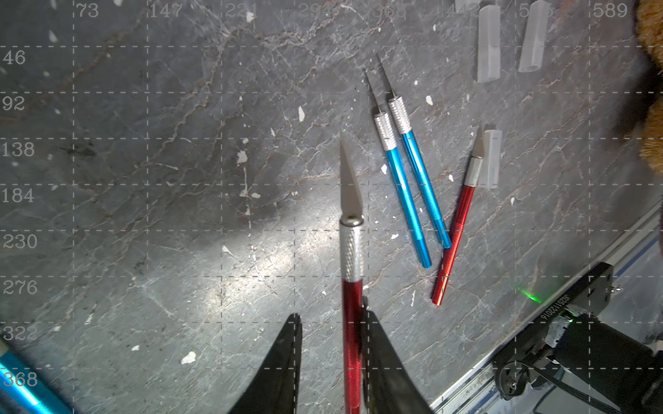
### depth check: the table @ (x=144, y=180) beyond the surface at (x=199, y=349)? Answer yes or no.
No.

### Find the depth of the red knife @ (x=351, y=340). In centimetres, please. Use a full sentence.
The photo places the red knife @ (x=351, y=340) at a depth of 8.2 centimeters.

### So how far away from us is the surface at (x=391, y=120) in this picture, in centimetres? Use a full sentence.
Seen from the camera, the surface at (x=391, y=120) lies at a depth of 14.1 centimeters.

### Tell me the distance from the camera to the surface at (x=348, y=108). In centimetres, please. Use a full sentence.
The surface at (x=348, y=108) is at a depth of 13.0 centimeters.

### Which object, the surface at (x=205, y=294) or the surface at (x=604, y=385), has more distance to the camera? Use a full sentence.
Of the surface at (x=205, y=294) and the surface at (x=604, y=385), the more remote from the camera is the surface at (x=604, y=385).

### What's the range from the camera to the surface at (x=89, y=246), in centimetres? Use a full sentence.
In camera coordinates, the surface at (x=89, y=246) has a depth of 10.4 centimeters.

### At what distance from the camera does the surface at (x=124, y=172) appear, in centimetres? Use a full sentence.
The camera is separated from the surface at (x=124, y=172) by 10.2 centimeters.

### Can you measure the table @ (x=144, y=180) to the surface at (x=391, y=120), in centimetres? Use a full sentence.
The actual distance between the table @ (x=144, y=180) and the surface at (x=391, y=120) is close to 13.2 centimeters.

